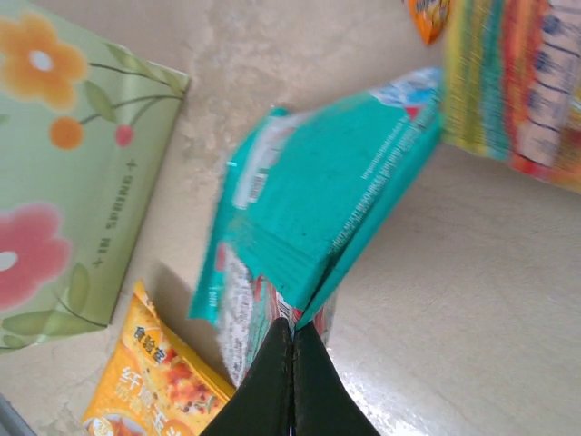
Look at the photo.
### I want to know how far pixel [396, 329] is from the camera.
approx. 185 mm

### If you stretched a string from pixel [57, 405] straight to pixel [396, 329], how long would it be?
approx. 319 mm

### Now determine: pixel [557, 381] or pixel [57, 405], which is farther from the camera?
pixel [57, 405]

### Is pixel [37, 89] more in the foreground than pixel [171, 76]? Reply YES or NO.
YES

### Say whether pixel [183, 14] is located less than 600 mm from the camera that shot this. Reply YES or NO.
YES

